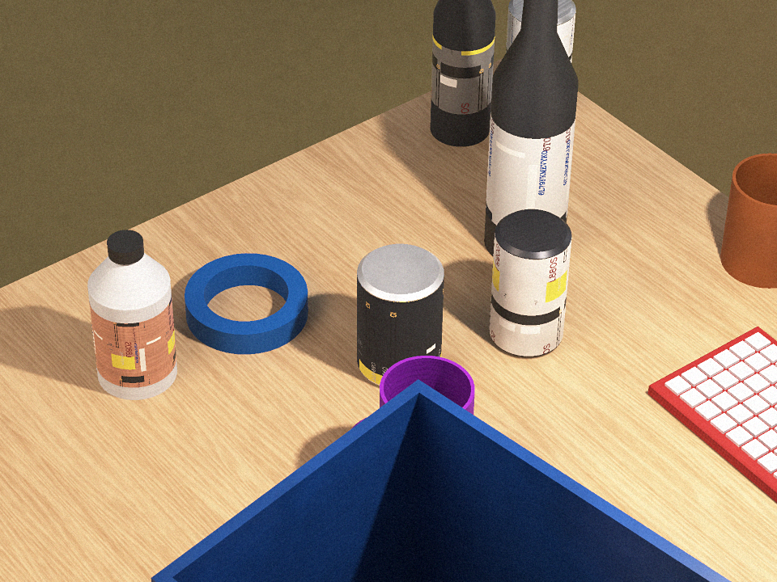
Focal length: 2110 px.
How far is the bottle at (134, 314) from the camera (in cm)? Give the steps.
True size ≈ 6.8 cm
Edge pixels: (91, 319), (172, 310)
Apparent size = √((172 - 91)² + (319 - 310)²) = 81 px
Depth = focal length × true size / apparent size = 2110 × 6.8 / 81 = 177.1 cm
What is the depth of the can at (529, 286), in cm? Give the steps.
True size ≈ 13.3 cm
Edge pixels: (526, 357), (534, 210)
Apparent size = √((534 - 526)² + (357 - 210)²) = 147 px
Depth = focal length × true size / apparent size = 2110 × 13.3 / 147 = 190.9 cm
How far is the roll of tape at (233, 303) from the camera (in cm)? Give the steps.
True size ≈ 10.9 cm
Edge pixels: (185, 303), (307, 303)
Apparent size = 307 - 185 = 122 px
Depth = focal length × true size / apparent size = 2110 × 10.9 / 122 = 188.5 cm
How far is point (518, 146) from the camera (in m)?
1.871
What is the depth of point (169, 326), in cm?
179.9
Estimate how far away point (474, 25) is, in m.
2.006
